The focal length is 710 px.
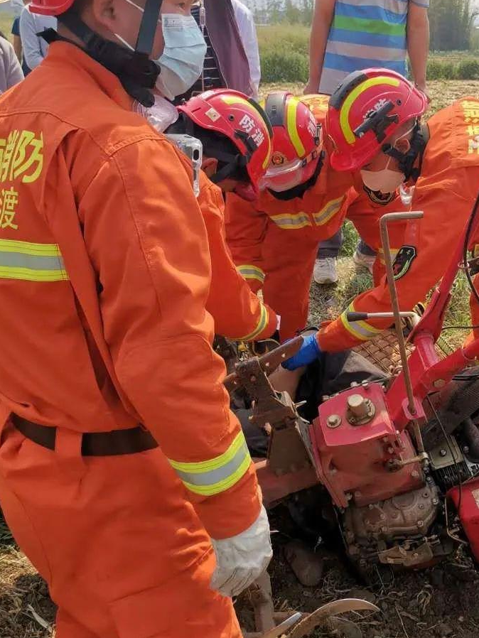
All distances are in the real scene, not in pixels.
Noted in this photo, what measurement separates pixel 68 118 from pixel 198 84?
3.25 m

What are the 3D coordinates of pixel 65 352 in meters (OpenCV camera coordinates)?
(-0.42, 0.08, 1.75)

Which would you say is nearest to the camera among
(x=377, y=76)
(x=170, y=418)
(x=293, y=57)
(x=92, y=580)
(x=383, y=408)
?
(x=170, y=418)

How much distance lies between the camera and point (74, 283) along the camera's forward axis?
1645 mm

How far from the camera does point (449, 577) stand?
3.07m

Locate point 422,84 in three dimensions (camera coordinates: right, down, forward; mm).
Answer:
(1350, -1726, 5188)

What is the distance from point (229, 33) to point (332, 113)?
1.48 m

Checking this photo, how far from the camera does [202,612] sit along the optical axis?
1917 millimetres

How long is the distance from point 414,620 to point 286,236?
227cm

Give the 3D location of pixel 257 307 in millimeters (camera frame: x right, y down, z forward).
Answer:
(78, -47, 3019)

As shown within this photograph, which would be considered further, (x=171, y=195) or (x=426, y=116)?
(x=426, y=116)

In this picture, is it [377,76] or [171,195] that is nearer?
[171,195]

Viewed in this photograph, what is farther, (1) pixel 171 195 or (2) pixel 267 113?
(2) pixel 267 113

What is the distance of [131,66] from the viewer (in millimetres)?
1759

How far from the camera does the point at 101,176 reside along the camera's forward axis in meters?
1.54

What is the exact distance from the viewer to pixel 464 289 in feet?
16.7

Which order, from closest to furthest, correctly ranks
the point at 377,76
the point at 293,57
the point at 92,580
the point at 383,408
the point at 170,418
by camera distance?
the point at 170,418 → the point at 92,580 → the point at 383,408 → the point at 377,76 → the point at 293,57

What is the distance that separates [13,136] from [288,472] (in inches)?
68.6

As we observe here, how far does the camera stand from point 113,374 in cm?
178

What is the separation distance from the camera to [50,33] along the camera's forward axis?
1804 millimetres

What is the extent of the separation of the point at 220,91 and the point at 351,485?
210 centimetres

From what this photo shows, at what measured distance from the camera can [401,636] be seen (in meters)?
2.88

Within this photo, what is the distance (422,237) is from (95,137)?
1.82 meters
